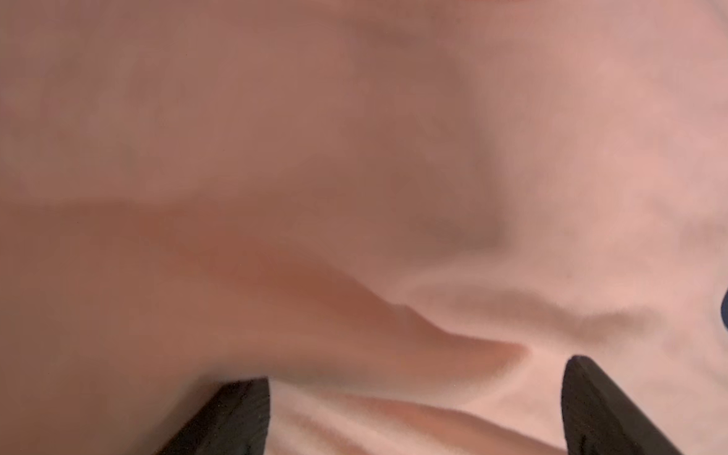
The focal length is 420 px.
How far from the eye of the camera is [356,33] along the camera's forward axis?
0.091 metres

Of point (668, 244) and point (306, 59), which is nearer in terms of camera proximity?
point (306, 59)

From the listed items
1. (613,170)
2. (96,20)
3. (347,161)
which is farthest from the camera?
(613,170)

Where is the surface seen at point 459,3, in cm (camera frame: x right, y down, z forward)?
(2.4, -5.2, 9.5)

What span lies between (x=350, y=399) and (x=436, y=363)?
0.025m

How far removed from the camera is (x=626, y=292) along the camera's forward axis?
0.137 m

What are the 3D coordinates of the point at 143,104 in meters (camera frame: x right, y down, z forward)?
(-0.043, -0.023, 0.084)

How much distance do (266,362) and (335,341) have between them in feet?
0.054

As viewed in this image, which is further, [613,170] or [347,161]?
[613,170]

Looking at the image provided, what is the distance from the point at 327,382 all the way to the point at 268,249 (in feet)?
0.119

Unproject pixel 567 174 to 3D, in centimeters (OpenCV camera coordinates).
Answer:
(6.1, -1.5, 11.8)

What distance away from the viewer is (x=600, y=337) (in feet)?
0.456

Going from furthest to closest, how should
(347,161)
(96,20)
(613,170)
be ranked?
(613,170)
(347,161)
(96,20)

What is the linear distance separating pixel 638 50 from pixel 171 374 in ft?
0.488

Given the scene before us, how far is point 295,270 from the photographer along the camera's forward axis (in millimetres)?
103

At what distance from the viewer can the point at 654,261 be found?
0.137 meters

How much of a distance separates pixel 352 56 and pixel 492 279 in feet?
0.232

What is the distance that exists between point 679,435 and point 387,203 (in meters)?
0.158

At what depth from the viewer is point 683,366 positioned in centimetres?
15.6

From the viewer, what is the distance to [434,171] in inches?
4.18

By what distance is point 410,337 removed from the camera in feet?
0.388

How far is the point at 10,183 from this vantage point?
8.3 centimetres

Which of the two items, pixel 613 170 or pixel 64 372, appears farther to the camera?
pixel 613 170
